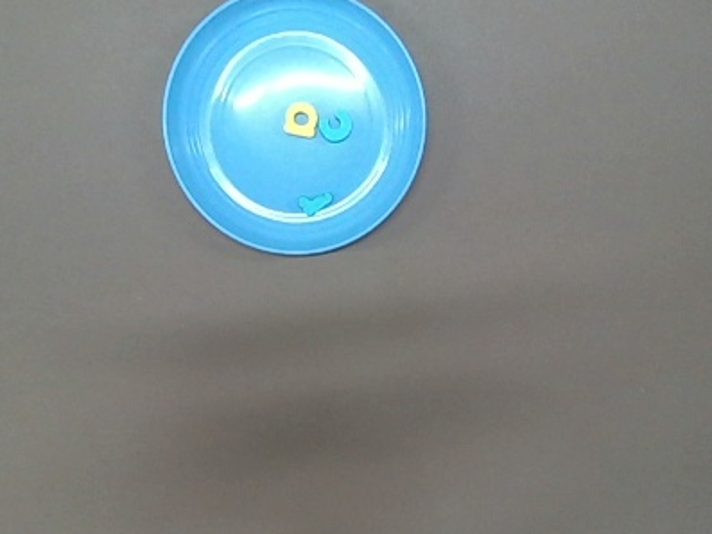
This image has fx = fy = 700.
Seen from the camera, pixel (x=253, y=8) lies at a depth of 520 mm.
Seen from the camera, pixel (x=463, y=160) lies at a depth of 558 mm.
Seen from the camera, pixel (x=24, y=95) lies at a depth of 536 mm.
